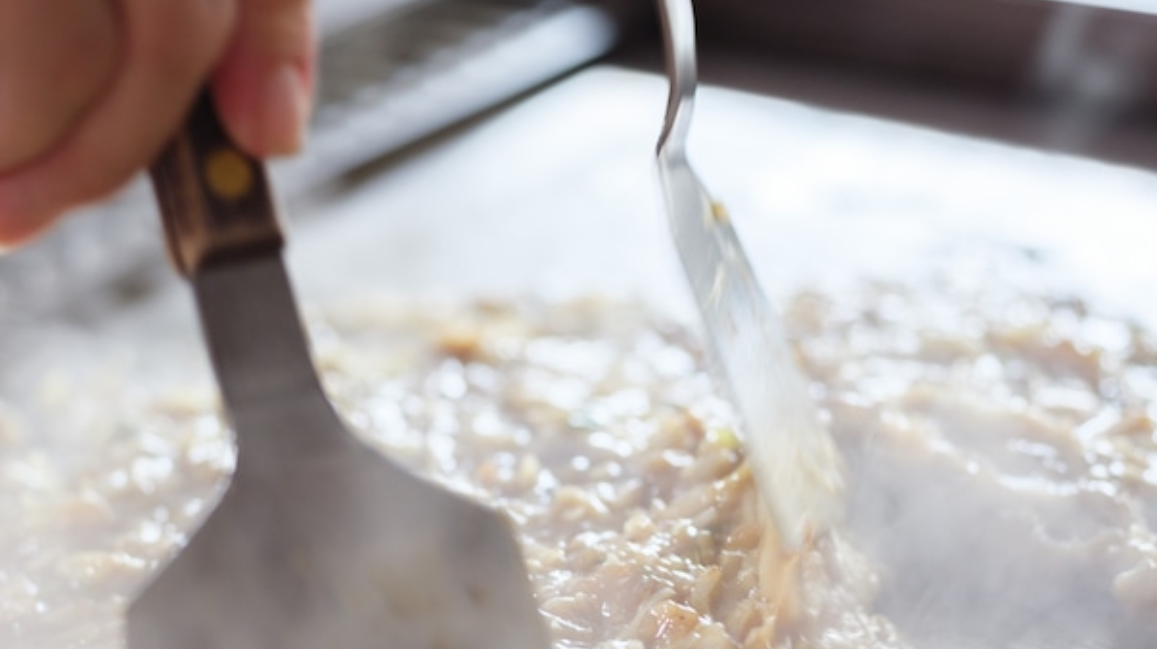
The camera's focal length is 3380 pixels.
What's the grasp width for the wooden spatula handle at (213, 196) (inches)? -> 0.7 inches or so.
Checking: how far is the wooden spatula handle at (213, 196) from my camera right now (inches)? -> The camera is 21.1 inches from the wooden spatula handle at (213, 196).
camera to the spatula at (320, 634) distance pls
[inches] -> Somewhere near 22.3 inches.
